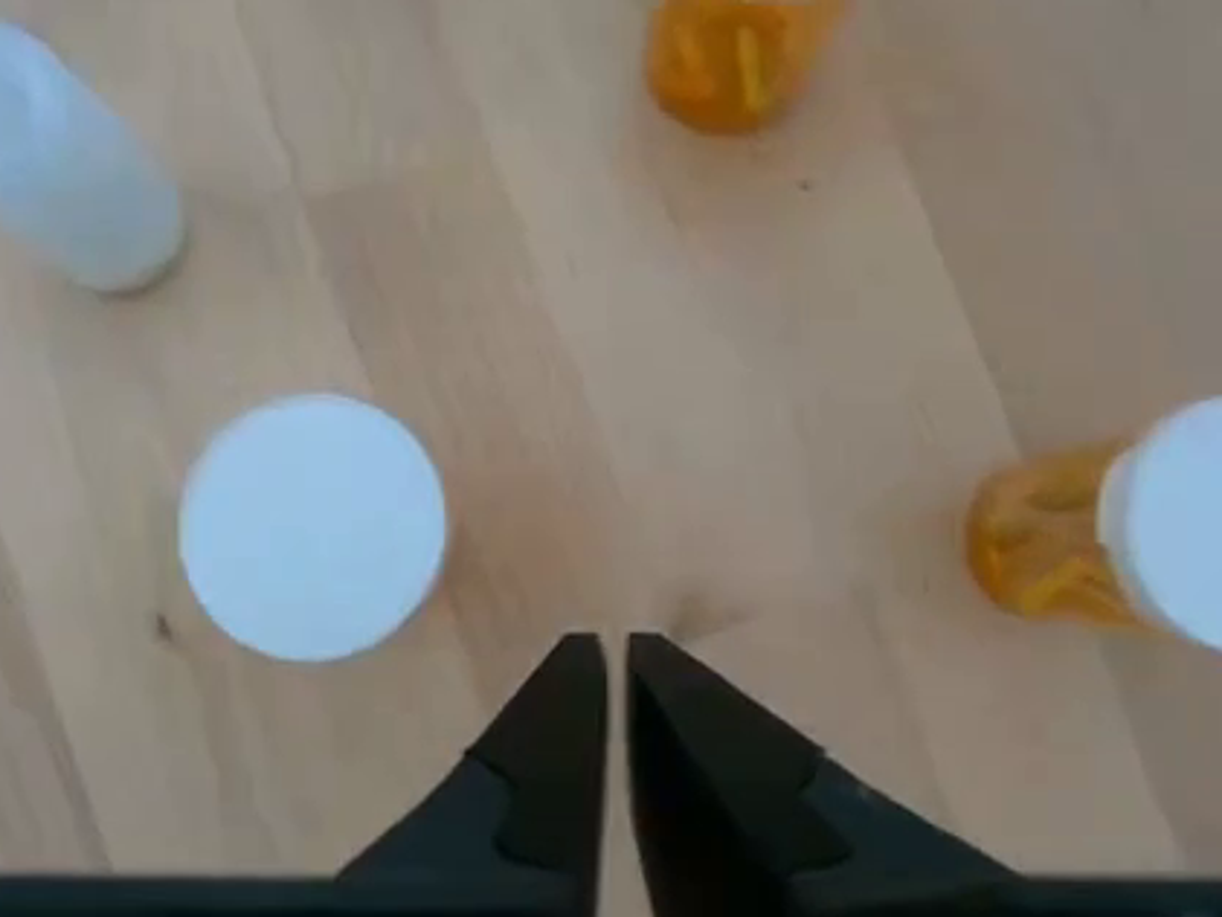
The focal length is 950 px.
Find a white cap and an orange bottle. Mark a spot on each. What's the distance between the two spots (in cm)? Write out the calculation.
White cap: pixel (312, 523), depth ≈ 15.4 cm
Orange bottle: pixel (1191, 529), depth ≈ 15.7 cm
Gap in the image plane ≈ 14.6 cm
Depth gap = 15.7 - 15.4 = 0.3 cm
Total distance = sqrt(gap in the image plane^2 + depth gap^2) = sqrt(14.6^2 + 0.3^2) = 14.6 cm
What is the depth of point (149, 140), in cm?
22.8
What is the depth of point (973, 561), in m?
0.224
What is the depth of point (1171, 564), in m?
0.157
